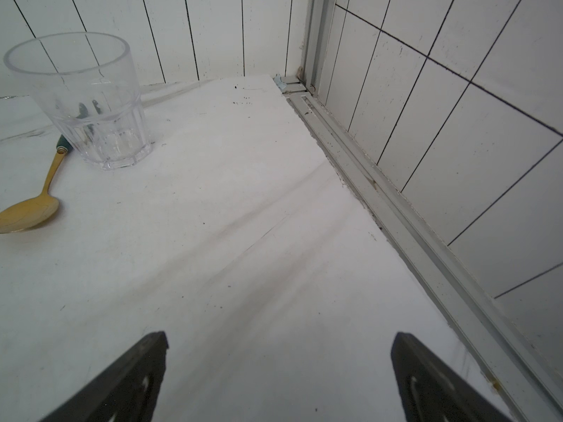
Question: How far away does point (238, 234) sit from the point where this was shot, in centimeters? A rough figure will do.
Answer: 20 centimeters.

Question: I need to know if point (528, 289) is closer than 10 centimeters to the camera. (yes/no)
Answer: No.

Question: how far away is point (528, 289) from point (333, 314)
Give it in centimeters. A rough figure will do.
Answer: 18 centimeters.

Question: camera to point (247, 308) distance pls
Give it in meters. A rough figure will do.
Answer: 0.17 meters.

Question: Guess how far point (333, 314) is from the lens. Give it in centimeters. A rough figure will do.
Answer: 17 centimeters.

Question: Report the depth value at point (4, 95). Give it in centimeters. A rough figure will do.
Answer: 32 centimeters.

